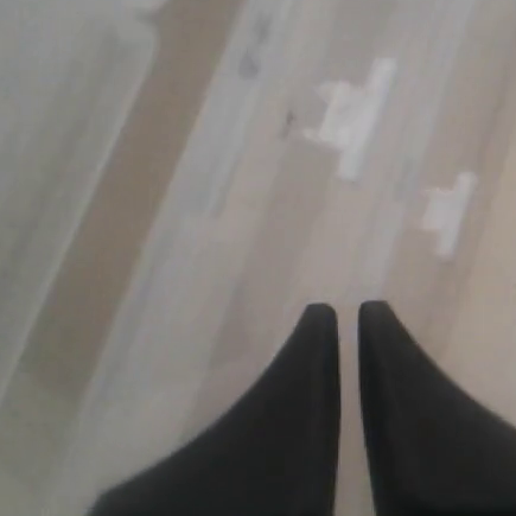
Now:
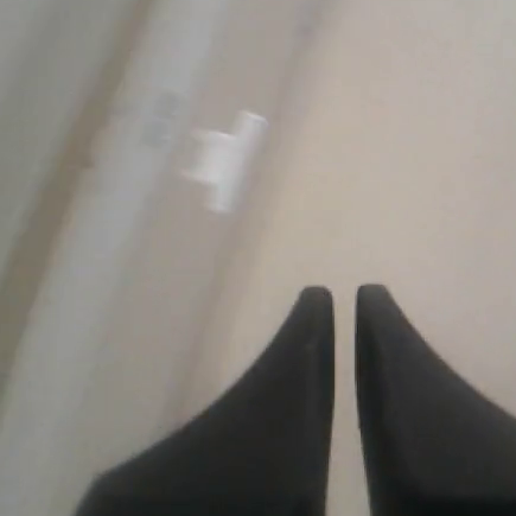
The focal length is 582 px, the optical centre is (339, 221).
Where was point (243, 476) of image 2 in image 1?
on the gripper
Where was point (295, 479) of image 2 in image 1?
on the gripper
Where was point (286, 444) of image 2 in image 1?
on the gripper
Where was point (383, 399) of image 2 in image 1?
on the gripper
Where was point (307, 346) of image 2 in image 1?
on the gripper
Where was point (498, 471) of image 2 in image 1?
on the gripper
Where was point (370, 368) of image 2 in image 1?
on the gripper
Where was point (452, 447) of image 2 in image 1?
on the gripper
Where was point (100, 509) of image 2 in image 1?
on the gripper
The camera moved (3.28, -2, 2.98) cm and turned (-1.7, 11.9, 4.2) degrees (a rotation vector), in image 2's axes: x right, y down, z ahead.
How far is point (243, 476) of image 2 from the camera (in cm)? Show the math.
In image 1: it moves with the camera, so can't triangulate
Estimated depth ≈ 5.9 cm
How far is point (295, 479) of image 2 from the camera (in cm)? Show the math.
In image 1: it moves with the camera, so can't triangulate
Estimated depth ≈ 5.8 cm
